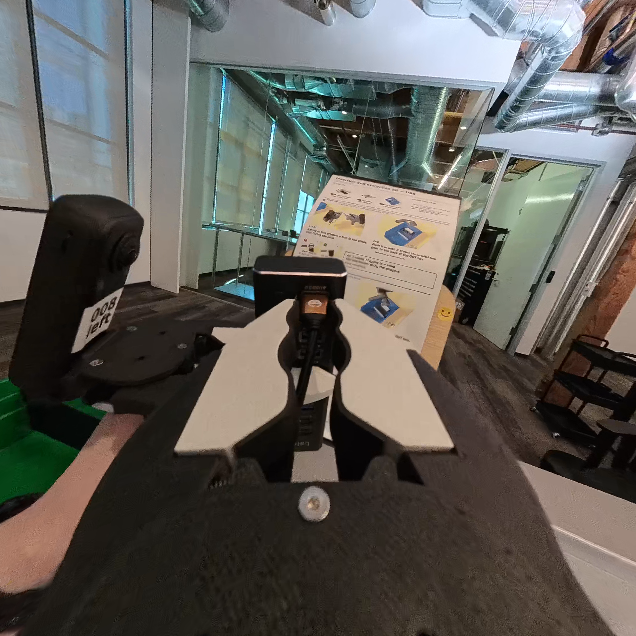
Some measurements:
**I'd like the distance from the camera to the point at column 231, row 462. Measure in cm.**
~6.3 centimeters

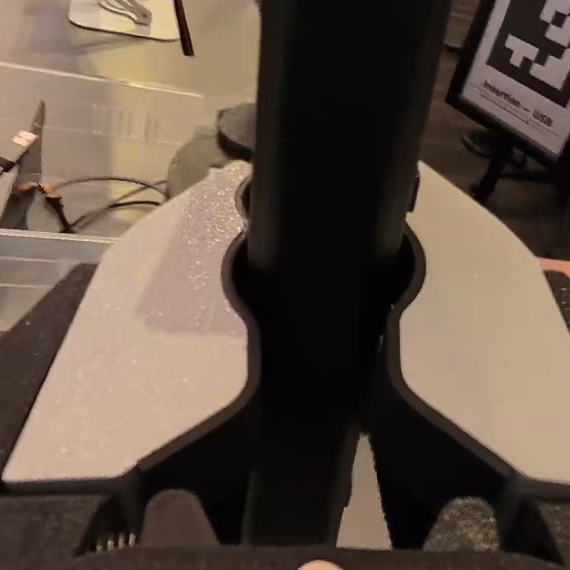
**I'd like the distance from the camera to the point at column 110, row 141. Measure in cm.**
~52.5 centimeters

